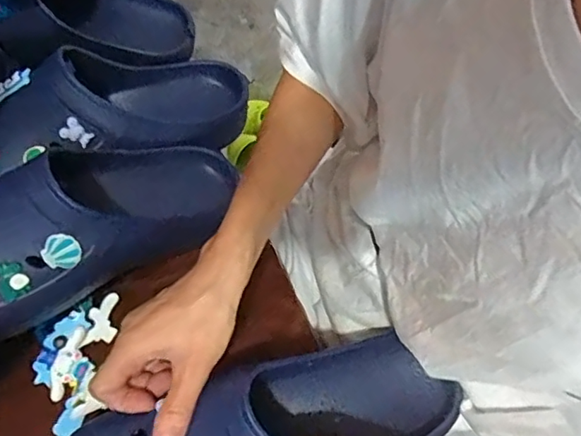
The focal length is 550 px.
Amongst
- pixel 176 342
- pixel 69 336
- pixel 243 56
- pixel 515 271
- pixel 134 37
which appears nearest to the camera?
pixel 515 271

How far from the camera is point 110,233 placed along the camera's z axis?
40.7 cm

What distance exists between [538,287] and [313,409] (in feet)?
0.766

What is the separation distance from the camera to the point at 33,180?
1.278 feet

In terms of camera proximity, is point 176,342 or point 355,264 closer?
point 176,342

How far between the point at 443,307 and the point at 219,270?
14.6cm

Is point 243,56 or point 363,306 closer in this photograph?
point 363,306

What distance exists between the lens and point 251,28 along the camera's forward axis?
1.516m

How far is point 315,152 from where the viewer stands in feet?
1.434

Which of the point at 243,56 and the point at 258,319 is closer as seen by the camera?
the point at 258,319

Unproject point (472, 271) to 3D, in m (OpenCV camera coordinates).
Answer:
(0.094, 0.028, 0.291)

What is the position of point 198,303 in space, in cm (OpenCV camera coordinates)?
(-6.1, 5.6, 36.4)

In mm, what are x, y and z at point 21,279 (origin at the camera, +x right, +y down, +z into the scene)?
(-192, 44, 386)

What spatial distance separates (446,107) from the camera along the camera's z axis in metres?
0.256

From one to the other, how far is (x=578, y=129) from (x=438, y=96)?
0.078 metres

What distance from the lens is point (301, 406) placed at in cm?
42.6

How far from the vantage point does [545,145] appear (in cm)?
20.9

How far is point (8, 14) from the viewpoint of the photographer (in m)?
0.543

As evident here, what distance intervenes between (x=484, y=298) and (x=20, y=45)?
20.91 inches

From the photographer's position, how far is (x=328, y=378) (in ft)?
1.418

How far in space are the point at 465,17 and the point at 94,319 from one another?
37.2 centimetres

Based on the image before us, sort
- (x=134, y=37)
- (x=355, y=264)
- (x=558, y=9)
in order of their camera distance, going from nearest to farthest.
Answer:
(x=558, y=9)
(x=355, y=264)
(x=134, y=37)

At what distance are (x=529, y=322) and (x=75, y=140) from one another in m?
0.382
